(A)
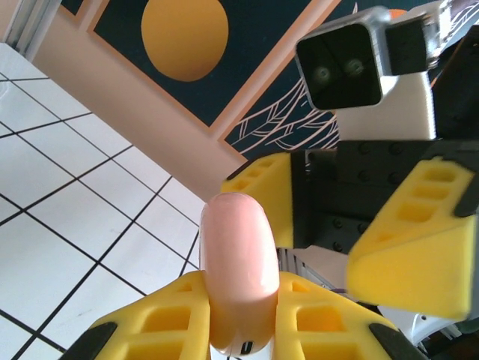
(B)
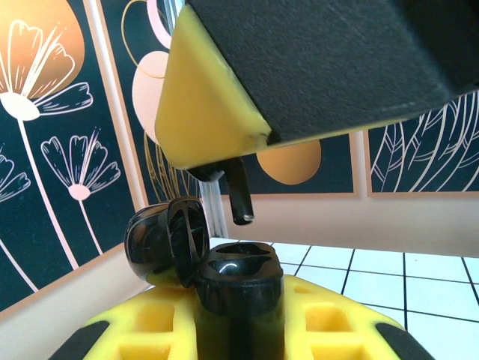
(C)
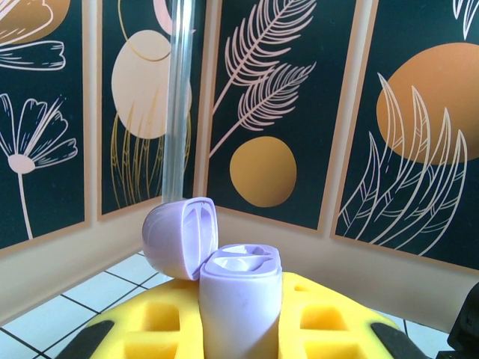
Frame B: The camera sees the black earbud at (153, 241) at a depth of 0.066 metres.
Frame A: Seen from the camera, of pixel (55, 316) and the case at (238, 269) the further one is pixel (55, 316).
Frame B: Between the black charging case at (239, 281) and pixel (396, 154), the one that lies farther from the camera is pixel (396, 154).
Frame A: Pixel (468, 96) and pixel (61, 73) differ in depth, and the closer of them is pixel (468, 96).
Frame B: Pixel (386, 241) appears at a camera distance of 0.709 metres.
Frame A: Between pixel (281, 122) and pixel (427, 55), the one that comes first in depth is pixel (427, 55).
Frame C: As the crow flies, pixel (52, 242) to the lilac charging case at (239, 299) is 0.604 metres.
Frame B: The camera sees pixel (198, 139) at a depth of 0.074 metres.
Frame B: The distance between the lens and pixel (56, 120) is 0.526 metres.
